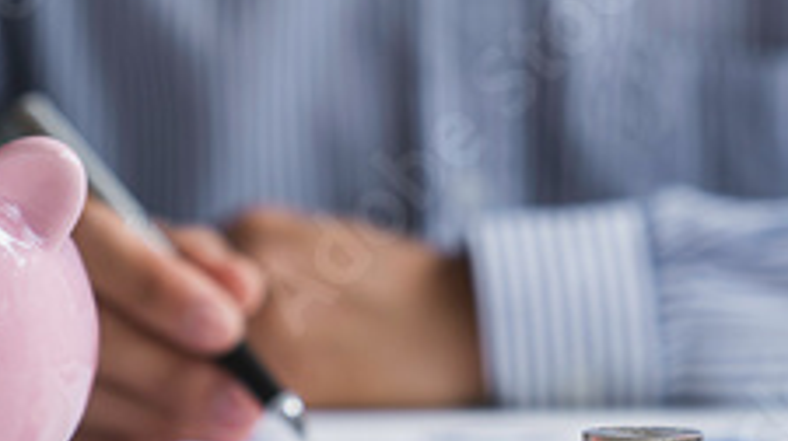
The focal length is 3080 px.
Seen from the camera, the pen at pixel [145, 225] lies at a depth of 84.3 centimetres.
